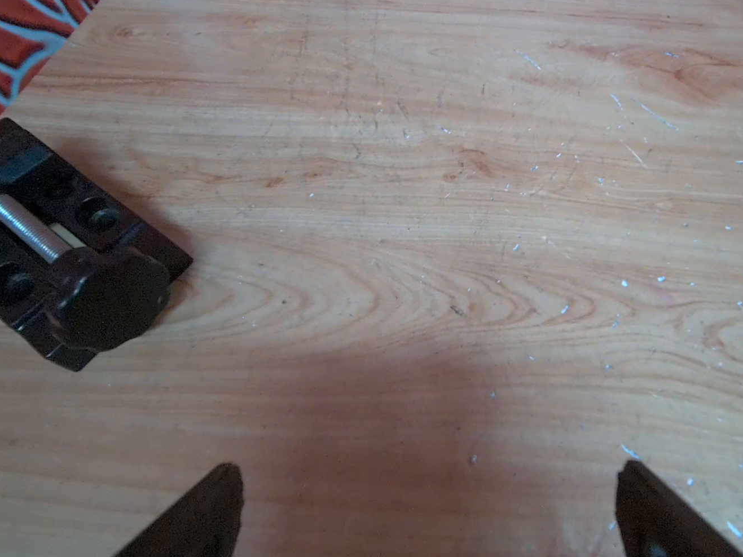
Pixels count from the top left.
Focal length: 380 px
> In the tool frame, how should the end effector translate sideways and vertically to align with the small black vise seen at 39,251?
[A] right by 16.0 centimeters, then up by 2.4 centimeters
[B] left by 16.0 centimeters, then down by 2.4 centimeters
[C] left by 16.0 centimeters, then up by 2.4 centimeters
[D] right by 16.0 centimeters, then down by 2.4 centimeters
C
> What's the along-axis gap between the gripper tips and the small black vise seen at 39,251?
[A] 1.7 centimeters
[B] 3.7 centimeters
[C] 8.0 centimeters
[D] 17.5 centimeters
C
